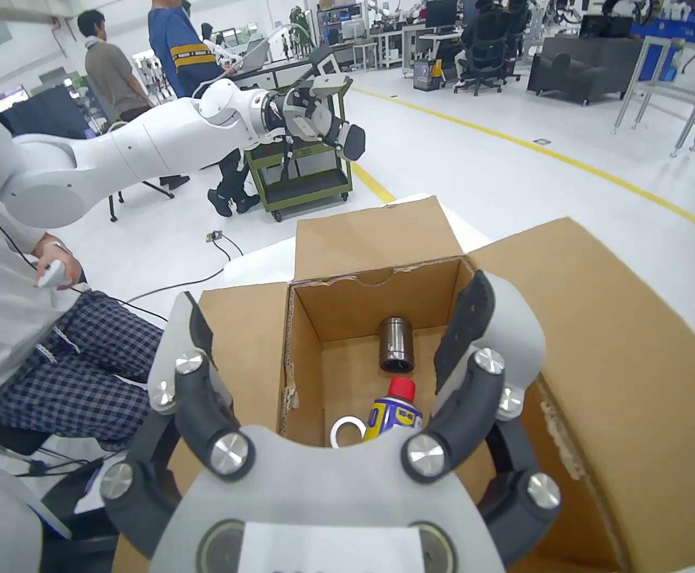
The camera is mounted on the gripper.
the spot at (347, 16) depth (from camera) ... 441 cm.
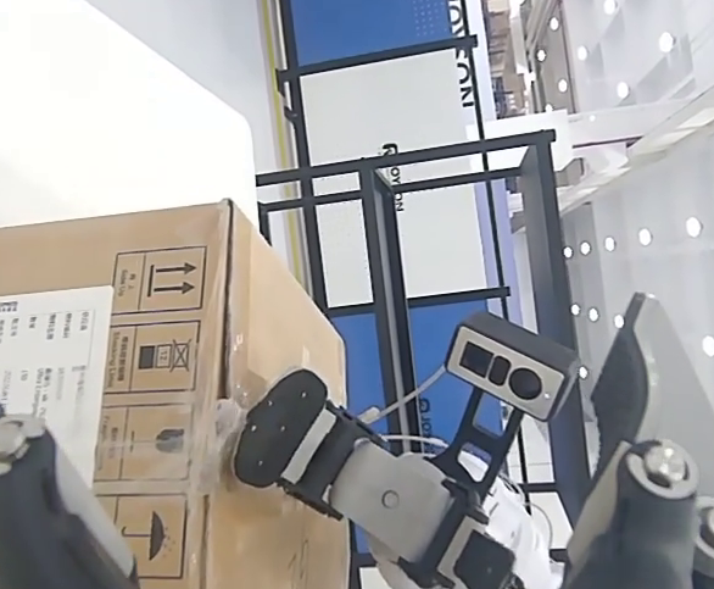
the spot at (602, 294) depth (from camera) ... 607 cm.
